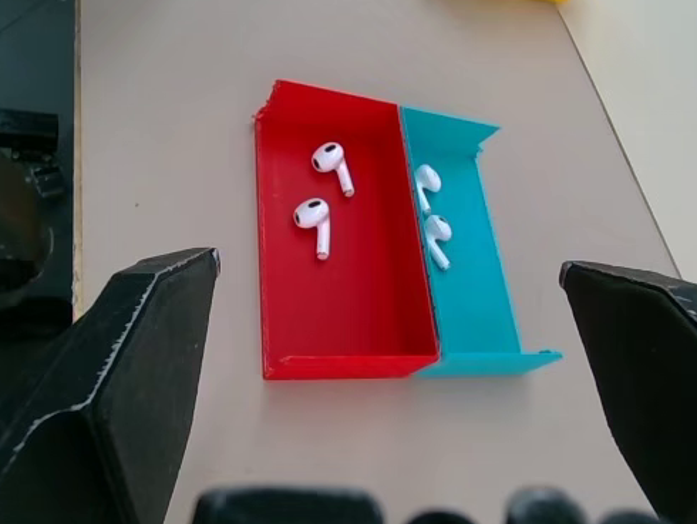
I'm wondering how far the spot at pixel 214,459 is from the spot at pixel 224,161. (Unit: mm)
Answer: approximately 147 mm
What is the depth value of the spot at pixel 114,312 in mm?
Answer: approximately 68 mm
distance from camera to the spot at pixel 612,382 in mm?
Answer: approximately 87 mm
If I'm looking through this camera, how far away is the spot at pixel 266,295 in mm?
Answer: approximately 270 mm
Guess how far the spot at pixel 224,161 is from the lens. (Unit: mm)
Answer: approximately 292 mm
